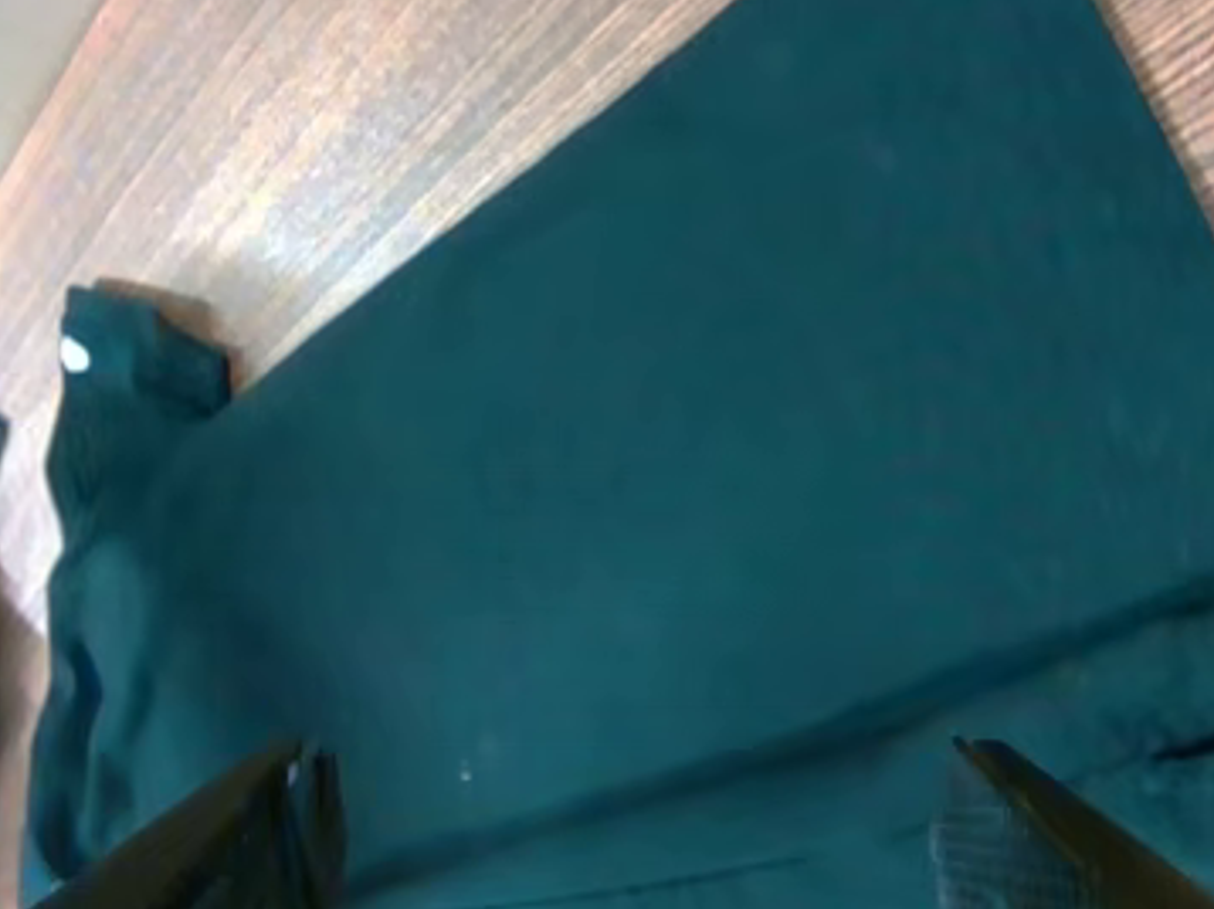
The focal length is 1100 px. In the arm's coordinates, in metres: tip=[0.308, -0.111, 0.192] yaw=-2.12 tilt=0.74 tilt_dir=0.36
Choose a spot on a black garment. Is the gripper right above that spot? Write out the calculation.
Black garment: pixel (717, 456)
Where the gripper would land: (1143, 533)
Error right in the picture ~ -0.121 m
Error up in the picture ~ 0.012 m
Picture right, in the arm's axes = (cos(yaw), sin(yaw)) = (cos(-2.12), sin(-2.12)) = (-0.522, -0.853)
Picture up, in the arm's axes = (-sin(yaw), cos(yaw)) = (0.853, -0.522)
Move = error right * picture right + error up * picture up = -0.121 * (-0.522, -0.853) + 0.012 * (0.853, -0.522) = (0.073, 0.097) m
Target = tip + move = (0.308, -0.111) + (0.073, 0.097) = (0.381, -0.014) m
Distance to move = sqrt(0.073**2 + 0.097**2) = 0.121 m
Lined up (within 0.02 m)? 0.121 >= 0.02, so no
